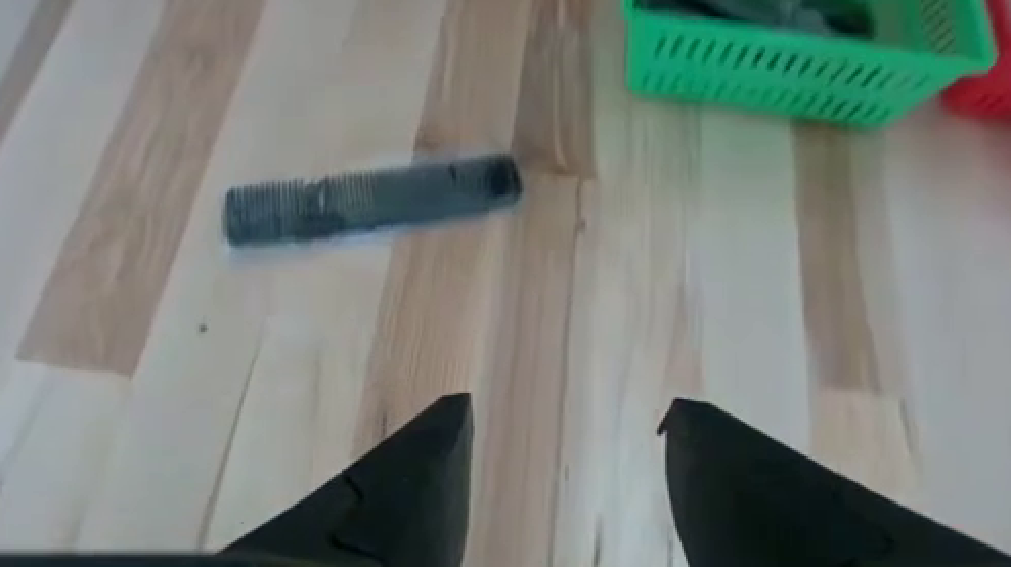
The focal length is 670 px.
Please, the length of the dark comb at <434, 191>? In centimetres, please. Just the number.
12.7
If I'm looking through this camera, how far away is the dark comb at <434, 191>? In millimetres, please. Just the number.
291
